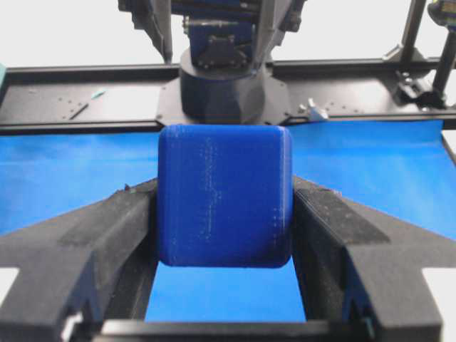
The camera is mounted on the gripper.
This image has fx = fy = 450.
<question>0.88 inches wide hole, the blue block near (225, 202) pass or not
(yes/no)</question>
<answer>No</answer>
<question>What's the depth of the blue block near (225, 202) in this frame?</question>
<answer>5.2 inches</answer>
